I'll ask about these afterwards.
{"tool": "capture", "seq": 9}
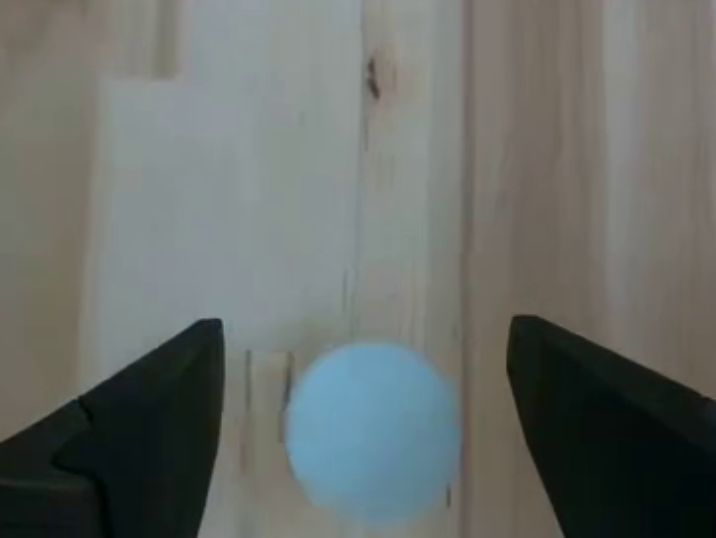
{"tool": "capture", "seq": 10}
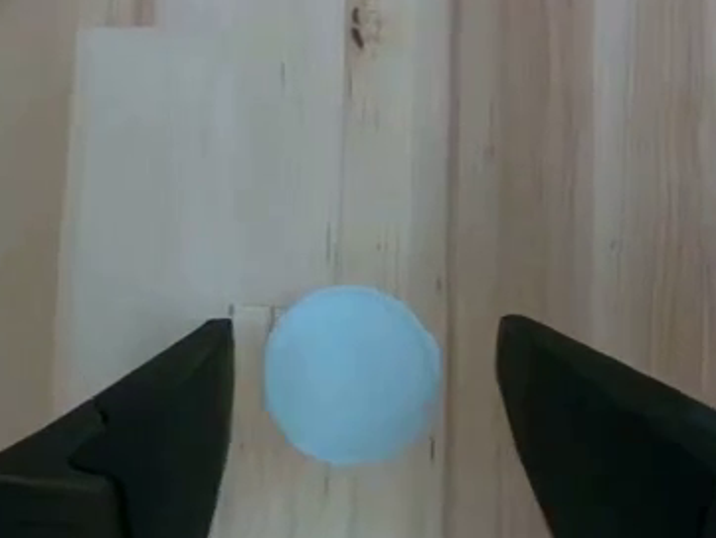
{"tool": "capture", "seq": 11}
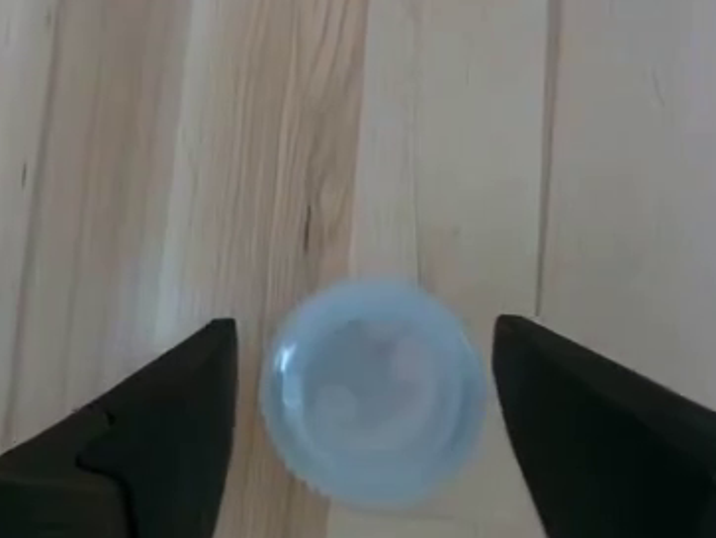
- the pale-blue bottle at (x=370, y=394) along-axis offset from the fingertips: 21 millimetres
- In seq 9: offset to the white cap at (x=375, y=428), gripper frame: Right by 0 millimetres, down by 4 millimetres, back by 16 millimetres
